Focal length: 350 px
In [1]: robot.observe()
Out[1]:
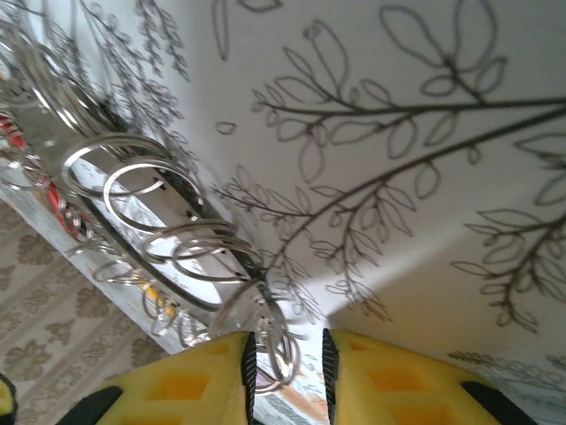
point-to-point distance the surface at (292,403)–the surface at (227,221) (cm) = 16.1
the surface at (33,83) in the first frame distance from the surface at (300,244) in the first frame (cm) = 8.2
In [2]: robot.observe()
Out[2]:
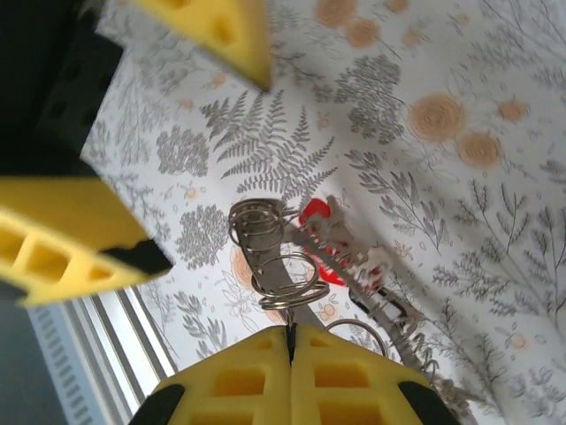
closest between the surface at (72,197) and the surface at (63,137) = surface at (72,197)
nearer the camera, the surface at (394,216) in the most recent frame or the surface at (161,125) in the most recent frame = surface at (394,216) in the most recent frame
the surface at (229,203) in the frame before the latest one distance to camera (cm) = 8.0
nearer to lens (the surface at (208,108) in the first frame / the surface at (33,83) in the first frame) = surface at (208,108) in the first frame
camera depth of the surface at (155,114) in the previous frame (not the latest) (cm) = 7.4
